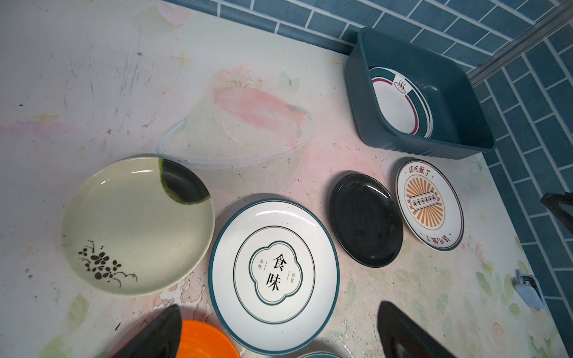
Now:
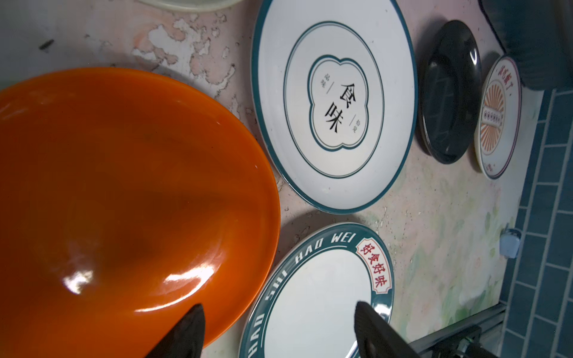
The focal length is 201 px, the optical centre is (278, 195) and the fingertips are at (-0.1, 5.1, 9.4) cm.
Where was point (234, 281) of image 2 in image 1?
out of view
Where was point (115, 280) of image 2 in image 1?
out of view
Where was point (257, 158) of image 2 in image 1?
[221, 345]
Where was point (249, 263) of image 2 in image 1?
out of view
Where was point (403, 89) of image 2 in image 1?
[320, 238]
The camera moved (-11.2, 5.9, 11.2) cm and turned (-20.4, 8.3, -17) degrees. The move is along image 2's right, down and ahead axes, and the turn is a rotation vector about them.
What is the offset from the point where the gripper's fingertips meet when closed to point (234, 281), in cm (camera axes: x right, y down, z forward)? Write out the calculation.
In image 1: out of view, so can't triangulate
Depth ≈ 13.6 cm
Right of the camera ≈ -3.0 cm
Down from the camera ≈ 5.4 cm
From the fingertips = (right, down, depth) - fingertips = (-3.0, 5.4, 13.6) - (-0.1, 5.1, 9.4) = (-2.9, 0.3, 4.2) cm
Between the fingers? no
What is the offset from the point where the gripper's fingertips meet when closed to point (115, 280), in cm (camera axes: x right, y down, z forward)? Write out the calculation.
In image 1: out of view, so can't triangulate
Depth ≈ 10.9 cm
Right of the camera ≈ -8.9 cm
Down from the camera ≈ 4.3 cm
From the fingertips = (right, down, depth) - fingertips = (-8.9, 4.3, 10.9) - (-0.1, 5.1, 9.4) = (-8.8, -0.8, 1.5) cm
Between the fingers? no
